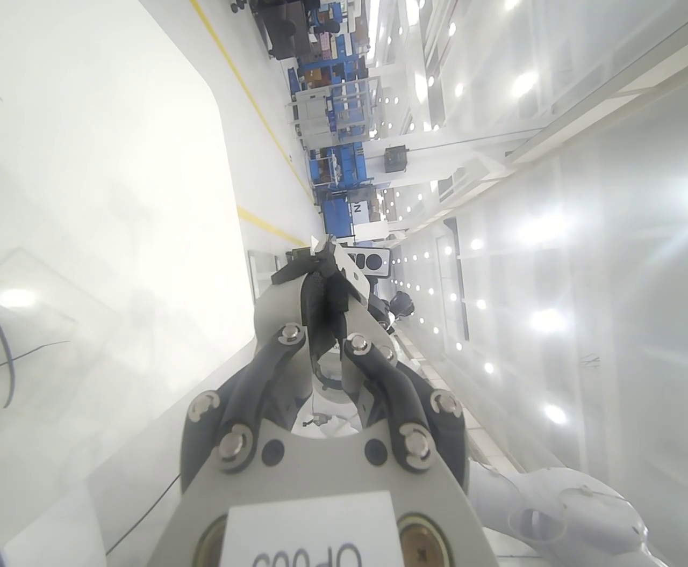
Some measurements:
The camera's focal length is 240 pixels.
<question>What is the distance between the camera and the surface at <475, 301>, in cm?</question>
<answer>560.3cm</answer>
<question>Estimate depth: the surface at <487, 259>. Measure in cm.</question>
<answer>529.6cm</answer>
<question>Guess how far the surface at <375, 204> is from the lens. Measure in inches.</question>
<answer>250.5in</answer>
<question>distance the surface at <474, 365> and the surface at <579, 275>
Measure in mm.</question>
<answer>2825mm</answer>
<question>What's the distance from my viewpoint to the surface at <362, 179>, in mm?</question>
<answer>5502mm</answer>
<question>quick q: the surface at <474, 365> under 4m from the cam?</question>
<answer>Nope</answer>
